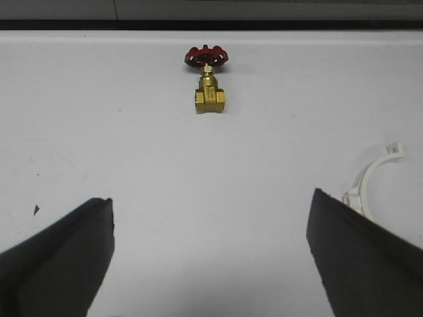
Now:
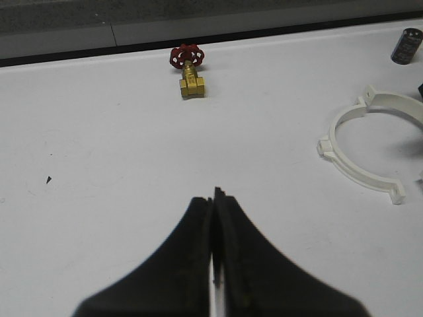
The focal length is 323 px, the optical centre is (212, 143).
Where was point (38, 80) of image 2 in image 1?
[18, 59]
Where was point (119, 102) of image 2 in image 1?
[120, 107]
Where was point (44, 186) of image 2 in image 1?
[31, 218]
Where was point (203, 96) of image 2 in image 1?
[222, 112]
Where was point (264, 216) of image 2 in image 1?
[277, 283]
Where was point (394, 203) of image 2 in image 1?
hidden
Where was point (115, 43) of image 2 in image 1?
[116, 16]
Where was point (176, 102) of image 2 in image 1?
[189, 116]
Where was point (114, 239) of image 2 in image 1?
[112, 297]
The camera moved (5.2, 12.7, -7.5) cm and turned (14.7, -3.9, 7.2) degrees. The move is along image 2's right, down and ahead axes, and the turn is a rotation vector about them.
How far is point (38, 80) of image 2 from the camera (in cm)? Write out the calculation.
Match in image 1: (18, 59)
Lens distortion: small
Corrected for the turn = (18, 59) rotated by (-14.7, 3.9, -7.2) degrees = (47, 167)
Disparity in y = 167 - 80 = 87 px
Pixels from centre = 167 - 143 = 24 px
Depth = (focal length * move down - pixels from centre * move ahead) / disparity = (323 * 12.7 - 24 * (-7.5)) / 87 = (4102.1 - (-180)) / 87 = 4282.1 / 87 = 49.2 cm
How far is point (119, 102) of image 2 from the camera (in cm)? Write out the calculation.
Match in image 1: (120, 107)
Lens distortion: small
Corrected for the turn = (120, 107) rotated by (-14.7, 3.9, -7.2) degrees = (144, 200)
Disparity in y = 200 - 102 = 98 px
Pixels from centre = 200 - 143 = 57 px
Depth = (focal length * move down - pixels from centre * move ahead) / disparity = (323 * 12.7 - 57 * (-7.5)) / 98 = (4102.1 - (-427.5)) / 98 = 4529.6 / 98 = 46.2 cm
